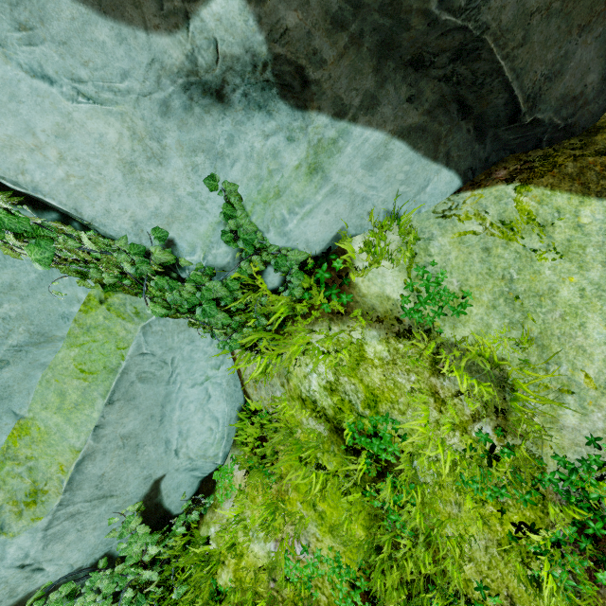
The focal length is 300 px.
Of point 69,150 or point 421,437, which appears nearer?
point 69,150

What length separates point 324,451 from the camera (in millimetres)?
3305

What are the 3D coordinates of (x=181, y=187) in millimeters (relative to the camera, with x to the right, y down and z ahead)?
(-1032, -984, 2570)

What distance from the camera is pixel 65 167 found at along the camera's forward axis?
215 centimetres

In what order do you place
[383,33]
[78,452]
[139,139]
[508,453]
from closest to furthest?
[383,33] → [139,139] → [508,453] → [78,452]

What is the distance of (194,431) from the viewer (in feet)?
13.4

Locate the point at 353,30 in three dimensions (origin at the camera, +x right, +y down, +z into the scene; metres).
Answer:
(0.34, -1.80, 2.01)

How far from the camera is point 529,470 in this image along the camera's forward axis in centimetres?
236

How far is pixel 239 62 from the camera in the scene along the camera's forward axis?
210 cm

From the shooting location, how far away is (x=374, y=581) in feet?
9.33

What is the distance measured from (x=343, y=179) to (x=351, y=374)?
6.34ft

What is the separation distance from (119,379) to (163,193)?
205 centimetres

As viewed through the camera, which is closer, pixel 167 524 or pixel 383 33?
pixel 383 33

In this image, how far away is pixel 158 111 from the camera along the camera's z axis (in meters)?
2.23

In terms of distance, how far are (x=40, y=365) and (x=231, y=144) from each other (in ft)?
9.96

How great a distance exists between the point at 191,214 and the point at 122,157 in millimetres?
634

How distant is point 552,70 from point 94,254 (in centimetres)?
383

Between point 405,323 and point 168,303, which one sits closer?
point 168,303

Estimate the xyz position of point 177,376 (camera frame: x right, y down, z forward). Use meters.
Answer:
(-1.58, 0.93, 3.82)

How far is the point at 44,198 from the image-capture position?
7.13 ft

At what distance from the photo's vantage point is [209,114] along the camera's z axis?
2404mm

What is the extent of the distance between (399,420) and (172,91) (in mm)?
3433

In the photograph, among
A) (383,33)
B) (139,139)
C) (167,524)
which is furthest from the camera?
(167,524)
